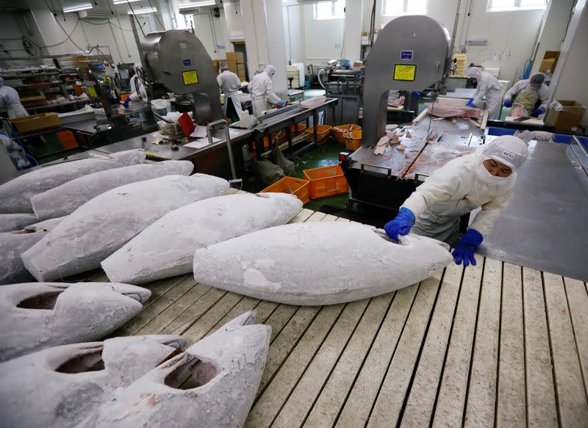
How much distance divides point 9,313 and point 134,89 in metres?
6.91

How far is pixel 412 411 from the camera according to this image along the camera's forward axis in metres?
1.05

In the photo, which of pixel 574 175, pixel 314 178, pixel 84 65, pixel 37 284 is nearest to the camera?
pixel 37 284

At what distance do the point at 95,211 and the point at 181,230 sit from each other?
1.93ft

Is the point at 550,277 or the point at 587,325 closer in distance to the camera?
the point at 587,325

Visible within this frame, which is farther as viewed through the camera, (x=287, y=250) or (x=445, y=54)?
(x=445, y=54)

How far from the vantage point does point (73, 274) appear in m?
1.71

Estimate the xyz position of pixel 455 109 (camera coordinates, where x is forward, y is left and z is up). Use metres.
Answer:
(4.59, -2.60, 1.68)

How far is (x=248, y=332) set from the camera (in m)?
1.18

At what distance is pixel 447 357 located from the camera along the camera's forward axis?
1219mm

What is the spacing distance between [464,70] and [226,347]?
1148 cm

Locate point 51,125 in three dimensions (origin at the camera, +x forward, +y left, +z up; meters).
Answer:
(5.82, 4.95, 1.80)

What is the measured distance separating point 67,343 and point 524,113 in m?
7.40

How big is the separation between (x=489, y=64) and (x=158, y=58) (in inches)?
451

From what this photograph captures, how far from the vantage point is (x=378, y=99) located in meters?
3.12

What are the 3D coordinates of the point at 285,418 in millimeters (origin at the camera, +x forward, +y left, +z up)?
(1045, 31, -753)

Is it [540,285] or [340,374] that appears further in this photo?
[540,285]

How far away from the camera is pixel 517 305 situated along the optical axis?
143 cm

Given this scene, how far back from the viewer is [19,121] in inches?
214

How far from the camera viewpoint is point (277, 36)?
7949mm

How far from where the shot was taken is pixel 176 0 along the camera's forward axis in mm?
10227

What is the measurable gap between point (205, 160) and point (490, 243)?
10.7 feet

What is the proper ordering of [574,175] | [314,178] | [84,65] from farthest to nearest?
[84,65] > [314,178] > [574,175]
